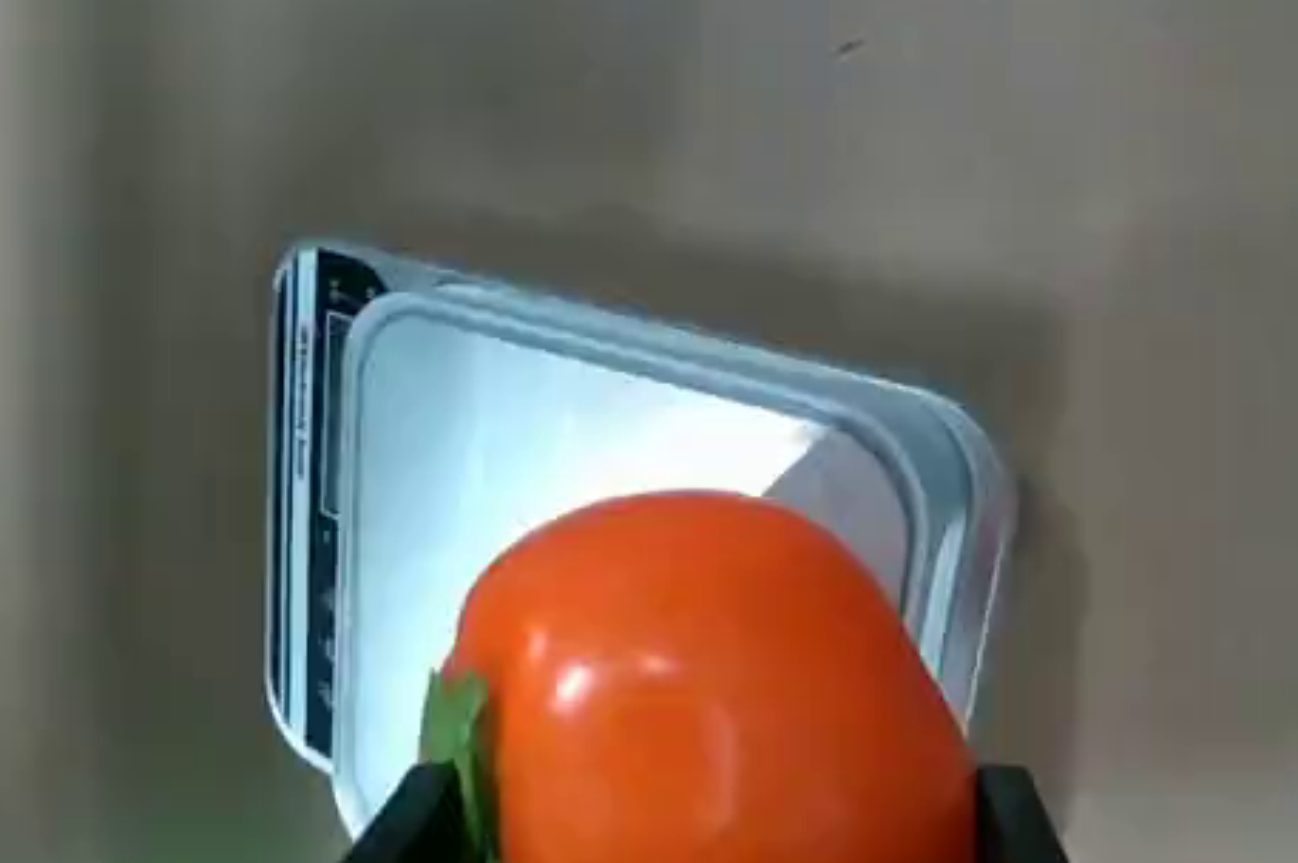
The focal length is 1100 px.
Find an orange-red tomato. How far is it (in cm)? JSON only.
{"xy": [737, 773], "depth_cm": 12.2}
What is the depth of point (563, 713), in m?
0.125
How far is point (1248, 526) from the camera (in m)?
0.185
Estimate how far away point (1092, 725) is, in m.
0.205
